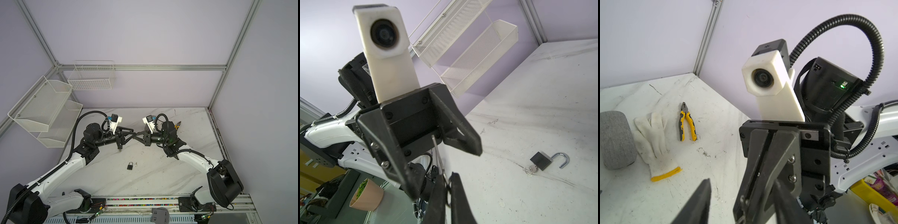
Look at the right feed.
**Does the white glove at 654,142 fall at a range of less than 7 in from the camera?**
no

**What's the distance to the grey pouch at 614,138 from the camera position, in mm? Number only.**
300

